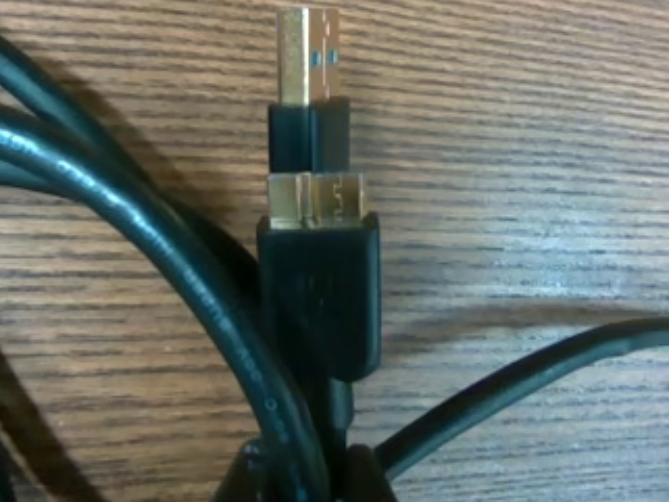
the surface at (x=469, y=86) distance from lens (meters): 0.13
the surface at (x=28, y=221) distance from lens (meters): 0.10
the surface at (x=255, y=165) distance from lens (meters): 0.11
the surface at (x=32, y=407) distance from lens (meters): 0.10
